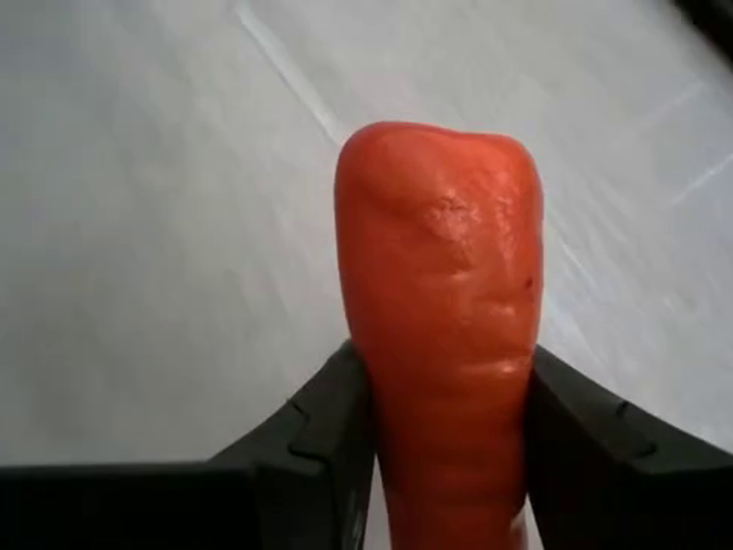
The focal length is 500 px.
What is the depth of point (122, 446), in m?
0.226
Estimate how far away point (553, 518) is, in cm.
7.9
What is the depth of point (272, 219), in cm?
25.2
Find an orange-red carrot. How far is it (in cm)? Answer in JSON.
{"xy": [442, 260], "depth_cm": 8.1}
